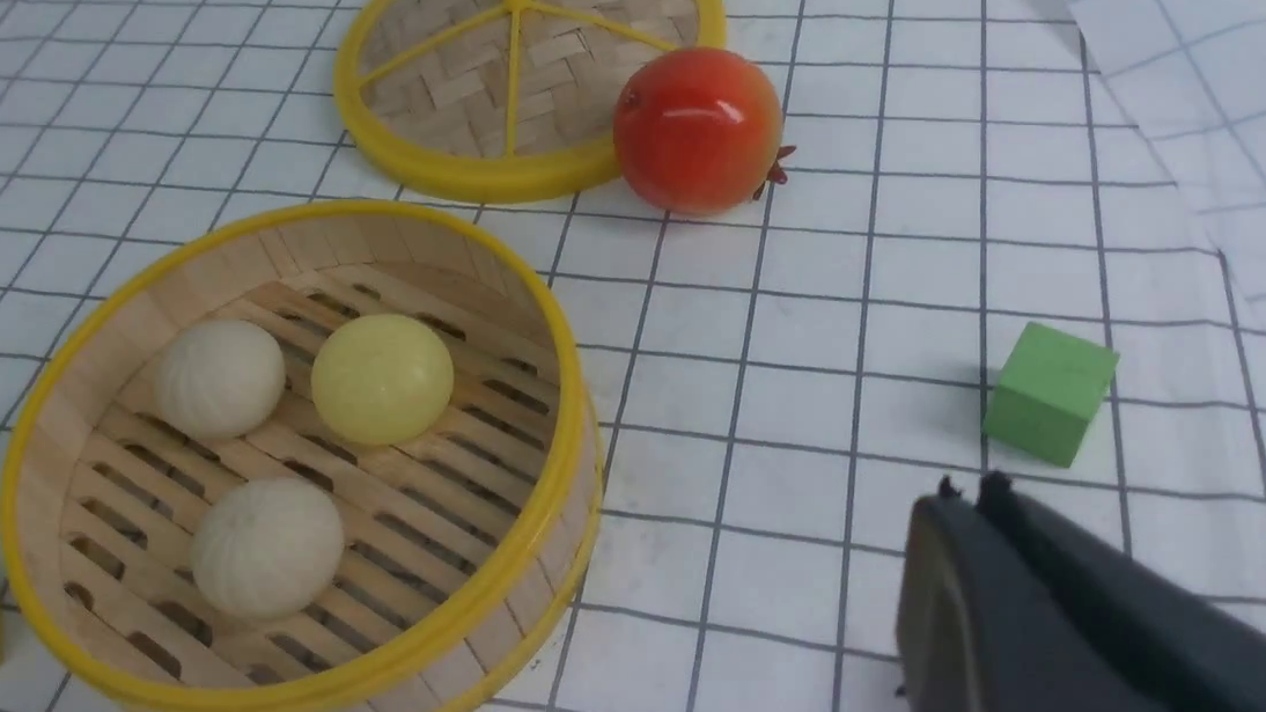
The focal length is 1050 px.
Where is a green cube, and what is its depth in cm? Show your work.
Position in the image: (1049, 390)
Edges: (1024, 452), (1073, 336)
Apparent size = sqrt((1073 - 1024)^2 + (452 - 336)^2) = 126 px
True size ≈ 4.7 cm
Depth = focal length * true size / apparent size = 1050 * 4.7 / 126 = 39.2 cm
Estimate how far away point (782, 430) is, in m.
0.428
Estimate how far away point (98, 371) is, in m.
0.441
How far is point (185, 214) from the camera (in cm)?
57.7
